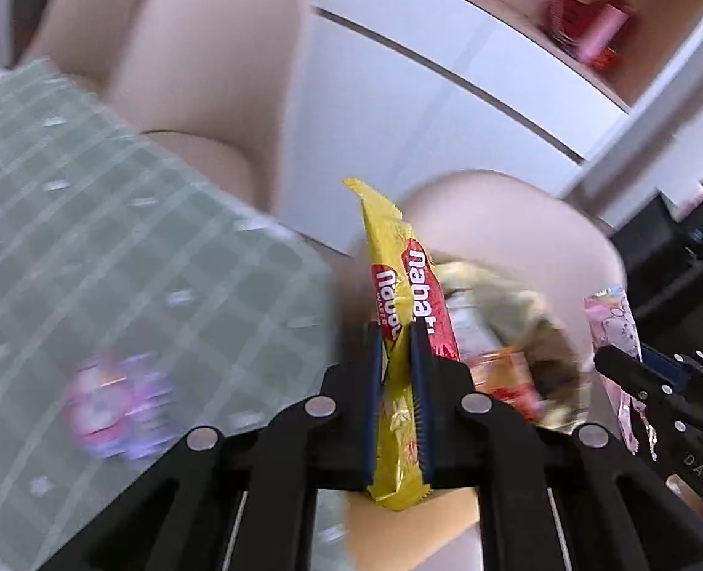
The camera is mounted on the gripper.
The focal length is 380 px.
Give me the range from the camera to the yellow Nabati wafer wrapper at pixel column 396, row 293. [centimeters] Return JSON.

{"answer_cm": 12.5}

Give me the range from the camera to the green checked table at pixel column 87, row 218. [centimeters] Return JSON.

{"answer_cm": 28.5}

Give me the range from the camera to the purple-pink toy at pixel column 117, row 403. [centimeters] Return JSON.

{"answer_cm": 19.5}

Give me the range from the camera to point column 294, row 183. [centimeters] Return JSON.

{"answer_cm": 116.9}

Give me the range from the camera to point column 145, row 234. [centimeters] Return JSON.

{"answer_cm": 30.4}

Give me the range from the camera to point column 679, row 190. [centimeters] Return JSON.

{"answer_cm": 193.1}

